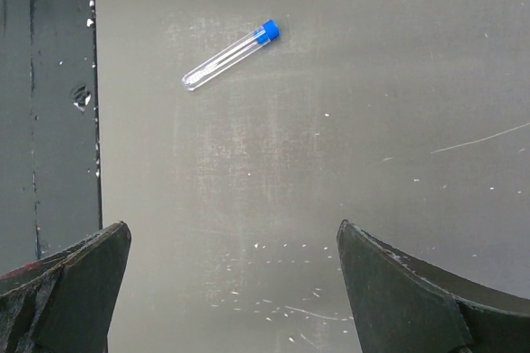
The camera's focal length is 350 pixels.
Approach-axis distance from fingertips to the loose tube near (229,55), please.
18 cm
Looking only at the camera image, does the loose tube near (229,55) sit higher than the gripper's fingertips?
Yep
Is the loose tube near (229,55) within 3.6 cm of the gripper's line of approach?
Yep
